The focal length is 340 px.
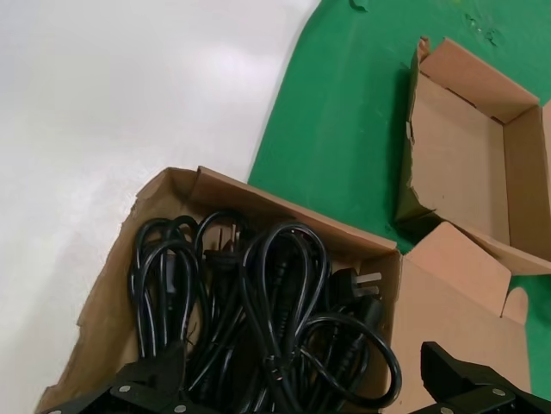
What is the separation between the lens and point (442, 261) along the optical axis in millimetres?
311

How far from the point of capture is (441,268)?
0.312m

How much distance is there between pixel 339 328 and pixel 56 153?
26.2 cm

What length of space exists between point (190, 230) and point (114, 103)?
0.434 feet

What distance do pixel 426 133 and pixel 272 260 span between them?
30.0 centimetres

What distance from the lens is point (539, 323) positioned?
403mm

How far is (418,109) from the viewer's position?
1.445 feet

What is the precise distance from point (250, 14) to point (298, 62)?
7.9cm

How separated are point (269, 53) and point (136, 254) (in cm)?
26.7

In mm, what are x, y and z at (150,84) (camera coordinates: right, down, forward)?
(-119, -117, 313)

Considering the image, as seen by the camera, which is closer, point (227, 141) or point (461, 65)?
point (227, 141)

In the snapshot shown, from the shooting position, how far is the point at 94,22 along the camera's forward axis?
1.022 feet

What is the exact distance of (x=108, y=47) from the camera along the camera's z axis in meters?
0.309

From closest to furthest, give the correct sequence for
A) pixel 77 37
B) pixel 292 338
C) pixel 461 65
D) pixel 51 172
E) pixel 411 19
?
pixel 292 338, pixel 51 172, pixel 77 37, pixel 461 65, pixel 411 19

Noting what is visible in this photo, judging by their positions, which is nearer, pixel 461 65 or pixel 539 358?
pixel 539 358

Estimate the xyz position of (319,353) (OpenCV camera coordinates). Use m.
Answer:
(0.035, 0.117, 0.274)

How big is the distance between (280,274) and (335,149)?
179 mm

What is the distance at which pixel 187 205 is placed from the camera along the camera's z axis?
0.935 ft

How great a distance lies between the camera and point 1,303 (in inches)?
8.78

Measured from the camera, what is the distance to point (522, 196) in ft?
1.431

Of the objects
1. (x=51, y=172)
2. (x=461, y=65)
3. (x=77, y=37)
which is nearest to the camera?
(x=51, y=172)

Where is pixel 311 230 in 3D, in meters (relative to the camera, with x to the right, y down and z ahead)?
(0.025, 0.016, 0.246)

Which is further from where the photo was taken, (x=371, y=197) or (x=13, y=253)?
(x=371, y=197)
